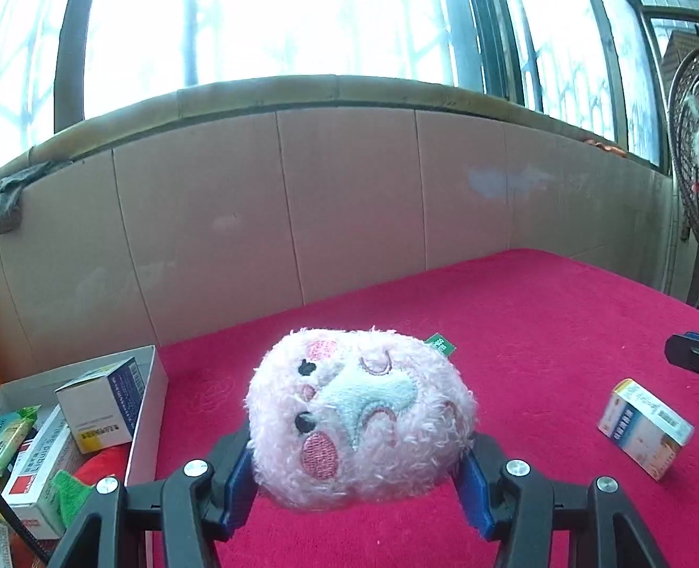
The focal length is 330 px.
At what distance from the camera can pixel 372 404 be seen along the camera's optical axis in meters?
0.08

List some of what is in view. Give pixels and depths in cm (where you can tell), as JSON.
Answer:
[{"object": "red cloth", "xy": [519, 321], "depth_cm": 31.7}, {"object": "pink plush toy", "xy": [361, 421], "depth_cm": 7.6}, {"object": "white tray", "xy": [147, 421], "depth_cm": 18.9}, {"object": "small medicine box", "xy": [646, 434]}]

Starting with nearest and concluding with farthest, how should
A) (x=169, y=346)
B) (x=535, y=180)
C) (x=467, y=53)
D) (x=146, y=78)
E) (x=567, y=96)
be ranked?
(x=169, y=346), (x=146, y=78), (x=535, y=180), (x=467, y=53), (x=567, y=96)

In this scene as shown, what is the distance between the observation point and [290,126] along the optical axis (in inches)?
13.86

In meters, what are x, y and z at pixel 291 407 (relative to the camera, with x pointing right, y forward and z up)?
(-0.015, 0.078, -0.031)

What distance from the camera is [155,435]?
0.20 metres

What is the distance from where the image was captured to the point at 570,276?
0.41 metres

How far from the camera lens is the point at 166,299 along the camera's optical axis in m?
0.34

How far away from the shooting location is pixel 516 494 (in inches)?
2.34

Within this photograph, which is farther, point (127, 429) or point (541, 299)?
point (541, 299)

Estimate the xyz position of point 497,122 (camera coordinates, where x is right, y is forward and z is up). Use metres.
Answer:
(0.251, 0.475, 0.289)

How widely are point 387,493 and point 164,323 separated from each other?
14.24 inches

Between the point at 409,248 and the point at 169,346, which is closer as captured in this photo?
the point at 169,346

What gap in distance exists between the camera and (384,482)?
0.07 m

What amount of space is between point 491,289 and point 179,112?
0.46 m

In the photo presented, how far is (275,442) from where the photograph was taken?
75 mm

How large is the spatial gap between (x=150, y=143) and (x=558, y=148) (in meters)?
0.74

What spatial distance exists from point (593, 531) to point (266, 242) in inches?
15.16
